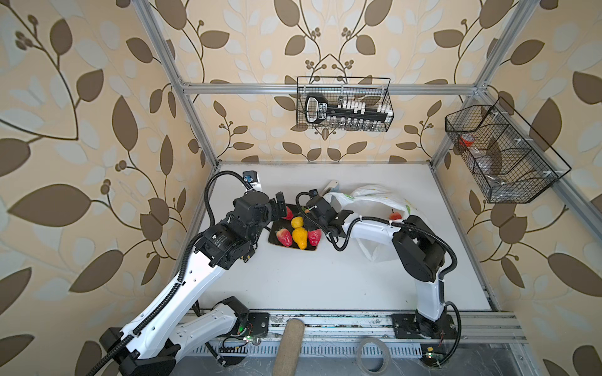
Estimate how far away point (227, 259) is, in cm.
45.5
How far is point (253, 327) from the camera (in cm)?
74.4
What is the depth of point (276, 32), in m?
0.801
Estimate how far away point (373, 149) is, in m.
1.201
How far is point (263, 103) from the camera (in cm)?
100.1
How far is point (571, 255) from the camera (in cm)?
61.2
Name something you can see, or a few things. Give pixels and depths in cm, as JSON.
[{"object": "cardboard tube roll", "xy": [288, 351], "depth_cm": 67.9}, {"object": "tape roll", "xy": [386, 353], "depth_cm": 71.8}, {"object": "black socket tool set", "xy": [355, 114], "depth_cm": 83.6}, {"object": "side wire basket", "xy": [510, 163], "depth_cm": 74.1}, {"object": "rear wire basket", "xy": [318, 107], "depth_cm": 85.0}, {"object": "red item in basket", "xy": [466, 140], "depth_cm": 89.9}]
